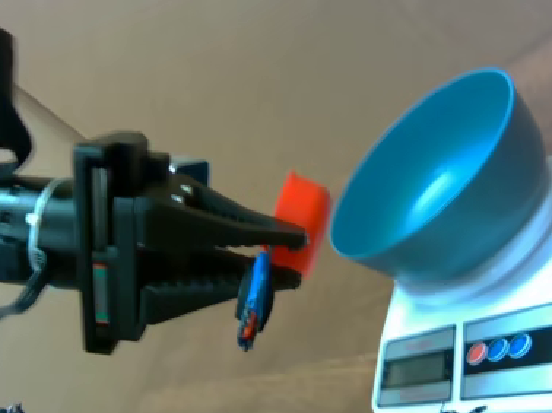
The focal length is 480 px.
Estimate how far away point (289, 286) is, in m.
0.230
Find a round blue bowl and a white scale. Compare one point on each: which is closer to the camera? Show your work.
Round blue bowl: pixel (449, 167), depth ≈ 40.6 cm
White scale: pixel (488, 333), depth ≈ 30.3 cm
Comparison: 30.3 < 40.6
Closer: white scale
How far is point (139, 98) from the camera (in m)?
0.838
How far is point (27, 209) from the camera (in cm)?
21.7
